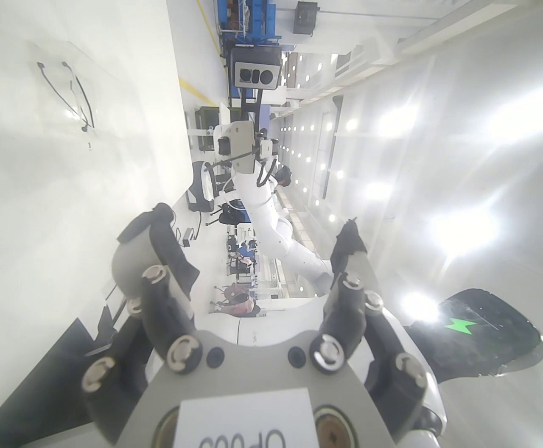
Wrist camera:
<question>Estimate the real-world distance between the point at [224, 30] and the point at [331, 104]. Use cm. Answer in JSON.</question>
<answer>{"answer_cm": 338.7}</answer>
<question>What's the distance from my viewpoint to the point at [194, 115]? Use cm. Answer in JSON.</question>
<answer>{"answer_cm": 308.0}</answer>
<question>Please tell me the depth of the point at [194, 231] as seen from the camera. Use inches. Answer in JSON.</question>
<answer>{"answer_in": 115.4}</answer>
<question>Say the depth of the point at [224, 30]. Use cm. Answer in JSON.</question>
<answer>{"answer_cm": 448.8}</answer>
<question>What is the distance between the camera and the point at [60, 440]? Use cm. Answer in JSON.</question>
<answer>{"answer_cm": 40.9}</answer>
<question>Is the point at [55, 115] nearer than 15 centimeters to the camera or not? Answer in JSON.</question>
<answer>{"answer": false}</answer>
